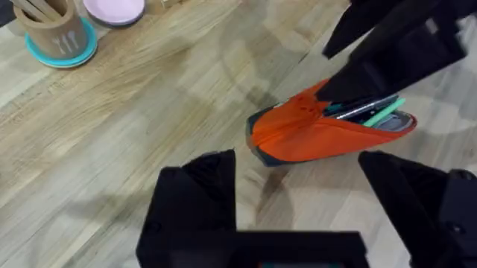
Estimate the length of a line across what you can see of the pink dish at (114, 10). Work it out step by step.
Actual size: about 6.9 cm
Opposite edges: (89, 13), (142, 13)
Apparent size = 142 - 89 = 53 px
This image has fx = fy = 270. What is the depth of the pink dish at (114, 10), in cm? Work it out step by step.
Depth = focal length * actual size / apparent size = 270 * 6.9 / 53 = 35.2 cm
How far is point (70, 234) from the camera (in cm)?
29.9
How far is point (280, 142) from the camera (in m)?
0.327
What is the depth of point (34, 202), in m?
0.299
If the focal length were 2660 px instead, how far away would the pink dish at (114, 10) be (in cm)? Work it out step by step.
Depth = focal length * actual size / apparent size = 2660 * 6.9 / 53 = 346.3 cm
